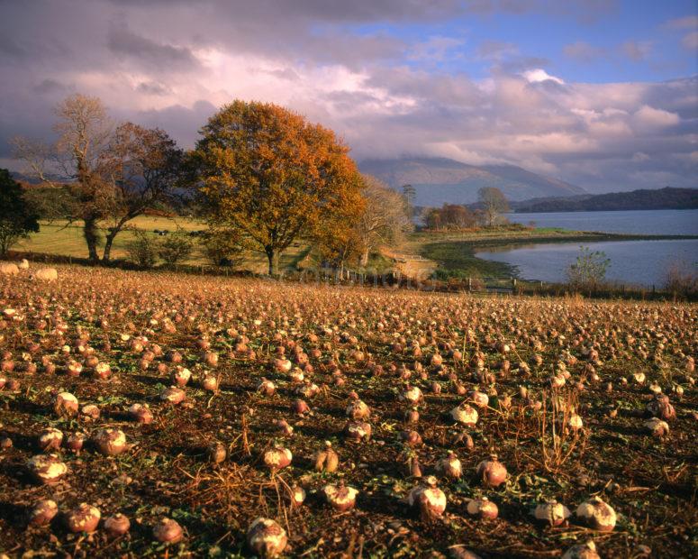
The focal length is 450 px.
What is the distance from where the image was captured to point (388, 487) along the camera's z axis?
361 centimetres

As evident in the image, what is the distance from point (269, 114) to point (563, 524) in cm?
3393

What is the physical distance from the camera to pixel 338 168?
34.1 meters

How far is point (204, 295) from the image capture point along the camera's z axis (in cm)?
1387

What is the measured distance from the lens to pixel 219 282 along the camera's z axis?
20516mm

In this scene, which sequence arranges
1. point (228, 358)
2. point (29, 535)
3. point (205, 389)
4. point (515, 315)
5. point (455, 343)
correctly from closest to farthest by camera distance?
point (29, 535) < point (205, 389) < point (228, 358) < point (455, 343) < point (515, 315)

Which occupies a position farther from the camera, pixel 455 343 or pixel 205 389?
pixel 455 343

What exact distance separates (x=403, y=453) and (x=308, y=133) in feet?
107

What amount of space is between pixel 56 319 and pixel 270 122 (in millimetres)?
27545

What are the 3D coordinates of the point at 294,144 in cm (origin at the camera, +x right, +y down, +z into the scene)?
(-403, -989, 3322)

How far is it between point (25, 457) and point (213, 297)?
32.8ft

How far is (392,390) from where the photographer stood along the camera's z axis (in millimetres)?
5824

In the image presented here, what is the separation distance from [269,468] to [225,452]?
431 mm

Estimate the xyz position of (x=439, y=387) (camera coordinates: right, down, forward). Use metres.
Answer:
(1.16, 1.38, 5.78)

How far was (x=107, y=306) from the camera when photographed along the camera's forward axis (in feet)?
35.0

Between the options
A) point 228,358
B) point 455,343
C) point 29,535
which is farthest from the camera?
point 455,343

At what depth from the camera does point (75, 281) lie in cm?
1548

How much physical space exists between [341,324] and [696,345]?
24.5 feet

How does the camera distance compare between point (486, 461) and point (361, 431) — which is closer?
point (486, 461)

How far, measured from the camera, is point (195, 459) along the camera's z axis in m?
3.94

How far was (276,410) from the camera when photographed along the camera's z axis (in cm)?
507

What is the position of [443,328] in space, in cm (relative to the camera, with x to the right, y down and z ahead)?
(208, 108, 994)

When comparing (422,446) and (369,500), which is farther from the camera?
(422,446)
